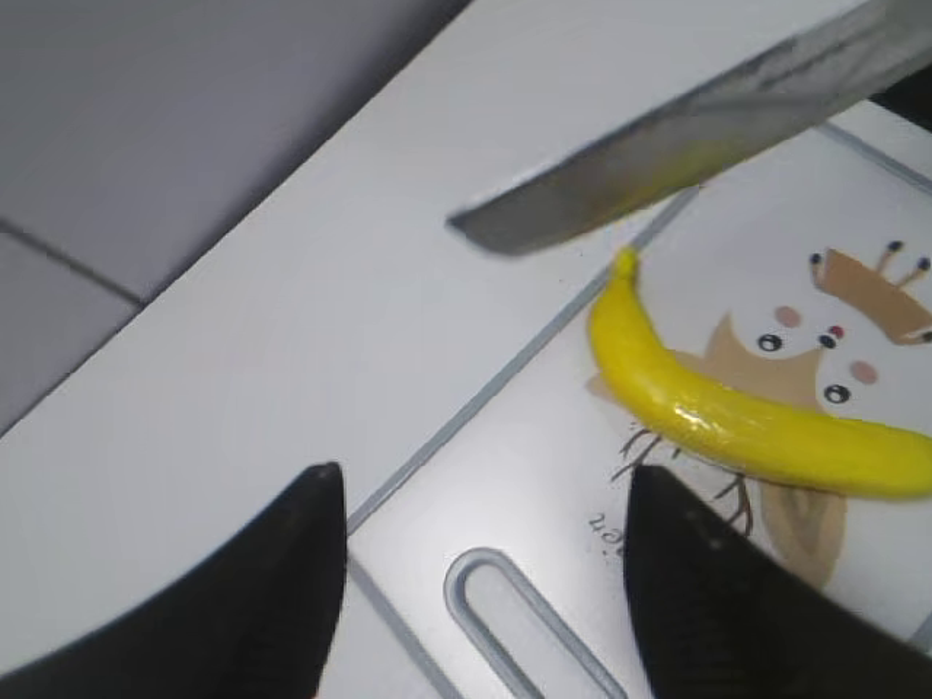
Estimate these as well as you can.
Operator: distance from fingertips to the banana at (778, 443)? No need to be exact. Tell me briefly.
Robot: The banana at (778, 443) sits 9 in from the gripper's fingertips.
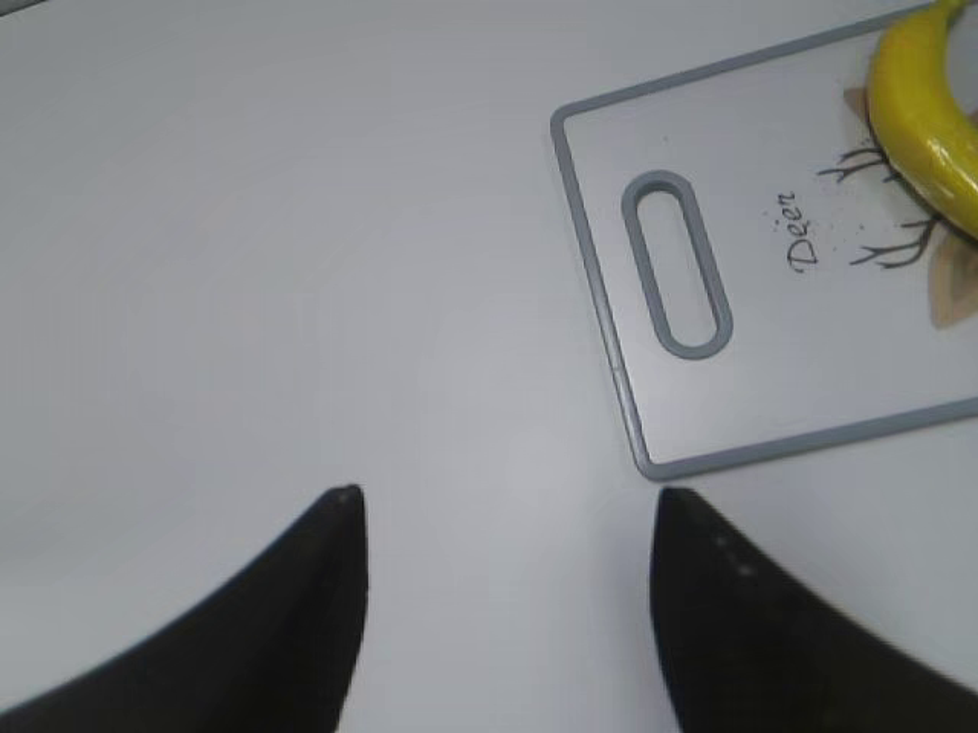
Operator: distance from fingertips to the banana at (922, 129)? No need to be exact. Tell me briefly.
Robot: The banana at (922, 129) sits 14 in from the gripper's fingertips.
